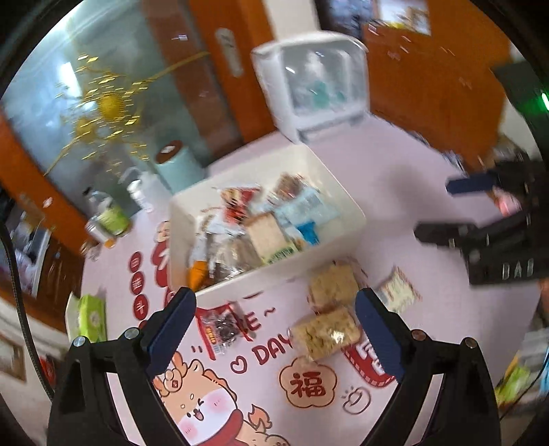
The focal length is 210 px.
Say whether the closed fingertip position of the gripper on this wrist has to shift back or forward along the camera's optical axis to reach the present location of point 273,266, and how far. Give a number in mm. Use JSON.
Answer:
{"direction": "forward", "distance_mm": 163}

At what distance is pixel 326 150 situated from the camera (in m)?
0.530

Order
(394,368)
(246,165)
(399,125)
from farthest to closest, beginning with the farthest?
(399,125)
(246,165)
(394,368)

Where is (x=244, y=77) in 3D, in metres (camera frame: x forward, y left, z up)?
(0.484, 0.082, 0.445)

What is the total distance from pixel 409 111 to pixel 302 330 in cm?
210.6

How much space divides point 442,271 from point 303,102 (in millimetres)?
485

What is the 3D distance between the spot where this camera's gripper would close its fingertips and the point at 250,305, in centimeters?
24.2

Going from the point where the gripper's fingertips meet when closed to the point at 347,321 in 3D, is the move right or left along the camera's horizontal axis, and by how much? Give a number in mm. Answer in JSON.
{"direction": "right", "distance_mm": 108}

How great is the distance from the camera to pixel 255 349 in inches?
12.04

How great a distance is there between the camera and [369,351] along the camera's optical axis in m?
0.262

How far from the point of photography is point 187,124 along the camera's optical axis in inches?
21.17

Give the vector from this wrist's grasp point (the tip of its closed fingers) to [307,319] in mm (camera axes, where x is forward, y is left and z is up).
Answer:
(185, -55, -104)

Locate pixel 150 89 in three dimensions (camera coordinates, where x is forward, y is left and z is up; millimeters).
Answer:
(395, 327, 383)

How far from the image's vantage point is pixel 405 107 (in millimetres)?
1438

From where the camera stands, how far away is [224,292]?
30.8cm

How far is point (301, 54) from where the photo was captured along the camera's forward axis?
36.8cm

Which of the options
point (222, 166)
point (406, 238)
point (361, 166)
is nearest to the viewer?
point (406, 238)

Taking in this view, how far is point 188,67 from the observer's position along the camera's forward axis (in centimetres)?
40.7

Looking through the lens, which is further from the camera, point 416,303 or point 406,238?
point 406,238

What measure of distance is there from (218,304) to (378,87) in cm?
230.1

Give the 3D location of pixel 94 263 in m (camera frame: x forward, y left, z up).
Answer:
(0.519, 0.603, -0.104)

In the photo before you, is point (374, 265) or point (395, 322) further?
point (374, 265)

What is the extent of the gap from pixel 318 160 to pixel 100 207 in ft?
1.924

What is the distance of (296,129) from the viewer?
48.3 centimetres

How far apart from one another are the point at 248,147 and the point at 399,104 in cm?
182.5

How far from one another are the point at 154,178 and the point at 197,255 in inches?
10.53

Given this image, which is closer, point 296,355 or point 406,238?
point 296,355
